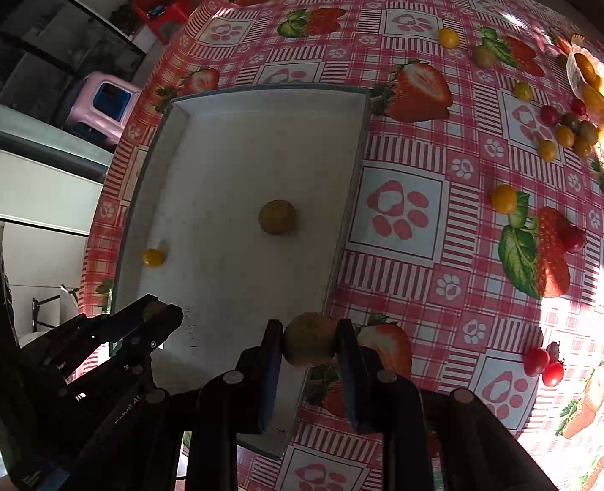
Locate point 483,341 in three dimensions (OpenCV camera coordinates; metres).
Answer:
(0.133, 0.068, 0.146)

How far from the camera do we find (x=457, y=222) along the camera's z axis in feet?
0.541

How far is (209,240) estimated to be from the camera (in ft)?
0.719

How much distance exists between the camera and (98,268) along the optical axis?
0.729 feet

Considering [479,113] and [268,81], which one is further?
[268,81]

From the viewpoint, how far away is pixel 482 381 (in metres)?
0.140

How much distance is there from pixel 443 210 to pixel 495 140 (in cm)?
8.7

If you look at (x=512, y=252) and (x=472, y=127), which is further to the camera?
(x=472, y=127)

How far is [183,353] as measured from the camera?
0.212 m

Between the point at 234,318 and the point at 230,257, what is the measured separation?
5.0 centimetres

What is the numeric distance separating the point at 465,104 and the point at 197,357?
13.11 inches

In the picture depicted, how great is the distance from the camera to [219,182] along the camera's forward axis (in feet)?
0.741

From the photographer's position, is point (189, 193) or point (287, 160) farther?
point (189, 193)

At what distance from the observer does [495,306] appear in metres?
0.147

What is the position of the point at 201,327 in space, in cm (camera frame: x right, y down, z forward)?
(-8.9, 7.1, 20.9)

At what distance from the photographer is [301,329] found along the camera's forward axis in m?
0.108

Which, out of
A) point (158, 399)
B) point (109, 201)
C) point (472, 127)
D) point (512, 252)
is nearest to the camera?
point (158, 399)

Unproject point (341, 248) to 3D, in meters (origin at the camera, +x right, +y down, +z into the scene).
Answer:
(0.024, 0.002, 0.158)

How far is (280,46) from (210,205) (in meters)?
0.210

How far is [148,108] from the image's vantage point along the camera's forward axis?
9.32 inches

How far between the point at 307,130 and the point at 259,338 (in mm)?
176

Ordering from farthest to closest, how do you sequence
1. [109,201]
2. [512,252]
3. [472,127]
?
[109,201] > [472,127] > [512,252]

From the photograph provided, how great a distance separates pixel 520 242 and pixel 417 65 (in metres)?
0.185
